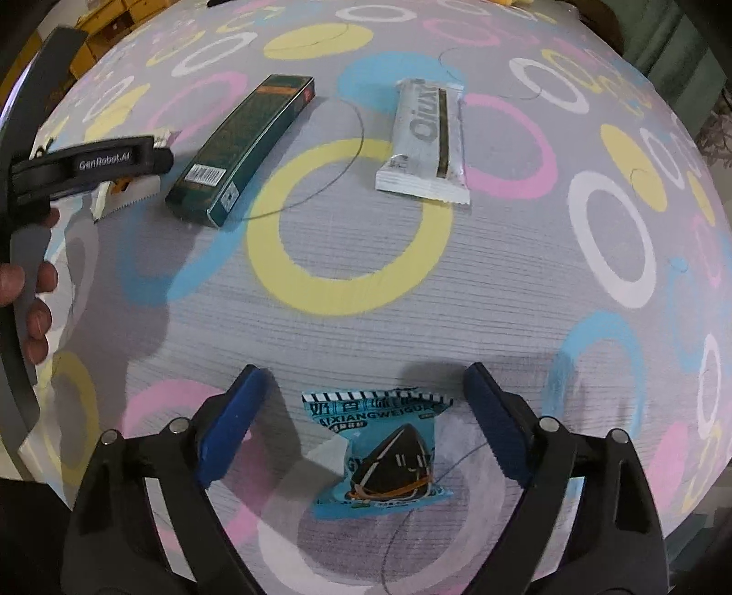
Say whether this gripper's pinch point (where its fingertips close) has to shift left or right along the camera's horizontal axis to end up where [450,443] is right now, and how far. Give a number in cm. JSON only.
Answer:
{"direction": "right", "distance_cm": 3.3}

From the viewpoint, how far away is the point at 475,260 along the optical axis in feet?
0.416

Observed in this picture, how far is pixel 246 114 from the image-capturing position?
0.130 metres

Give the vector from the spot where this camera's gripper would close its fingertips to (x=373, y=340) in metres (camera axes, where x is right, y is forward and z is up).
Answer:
(0.001, -0.015, 0.017)

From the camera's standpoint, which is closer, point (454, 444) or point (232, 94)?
point (454, 444)

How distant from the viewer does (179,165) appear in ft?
0.464

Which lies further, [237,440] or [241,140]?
[241,140]

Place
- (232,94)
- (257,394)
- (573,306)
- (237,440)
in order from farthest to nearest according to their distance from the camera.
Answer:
(232,94), (573,306), (257,394), (237,440)

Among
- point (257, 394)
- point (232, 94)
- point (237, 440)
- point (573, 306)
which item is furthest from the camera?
point (232, 94)

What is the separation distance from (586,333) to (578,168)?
0.416 ft

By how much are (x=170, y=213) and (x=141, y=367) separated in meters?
0.088

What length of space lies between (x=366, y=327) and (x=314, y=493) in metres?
0.075

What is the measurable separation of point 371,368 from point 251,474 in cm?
7.2

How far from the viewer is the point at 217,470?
0.200 ft

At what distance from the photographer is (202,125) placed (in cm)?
15.3

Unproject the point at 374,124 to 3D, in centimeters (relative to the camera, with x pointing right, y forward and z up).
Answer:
(0.4, 15.1, 10.3)

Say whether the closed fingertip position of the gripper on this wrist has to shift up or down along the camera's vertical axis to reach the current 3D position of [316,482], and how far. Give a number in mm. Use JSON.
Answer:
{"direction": "down", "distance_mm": 41}

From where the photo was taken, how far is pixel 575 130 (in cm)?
16.4

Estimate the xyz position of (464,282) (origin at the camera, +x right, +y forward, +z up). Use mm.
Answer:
(44, 123, 5)

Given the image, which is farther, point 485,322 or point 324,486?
point 485,322

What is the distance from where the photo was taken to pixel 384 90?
16.2 cm

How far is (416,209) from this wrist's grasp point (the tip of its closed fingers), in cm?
8.1

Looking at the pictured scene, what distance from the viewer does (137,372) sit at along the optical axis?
0.104 meters

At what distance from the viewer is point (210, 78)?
0.176m

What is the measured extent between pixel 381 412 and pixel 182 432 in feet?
0.203

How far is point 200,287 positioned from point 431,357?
0.363 feet

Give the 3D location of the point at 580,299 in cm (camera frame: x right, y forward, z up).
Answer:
(11.7, 12.2, -0.3)
